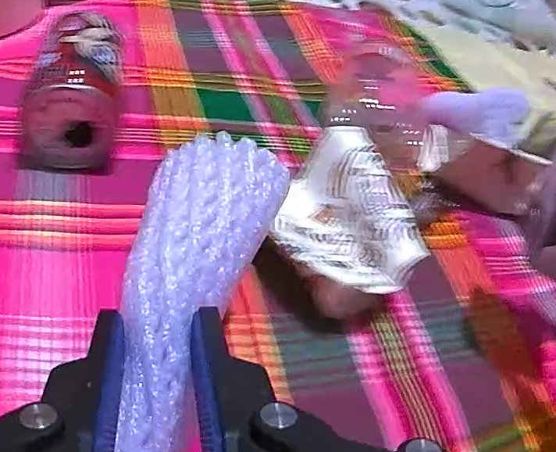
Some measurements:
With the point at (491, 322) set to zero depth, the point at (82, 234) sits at -1.6 in.
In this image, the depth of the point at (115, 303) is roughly 7.0 in.
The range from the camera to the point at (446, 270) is 9.9 in.
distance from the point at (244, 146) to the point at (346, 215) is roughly 3.1 in
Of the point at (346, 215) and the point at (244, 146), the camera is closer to the point at (244, 146).
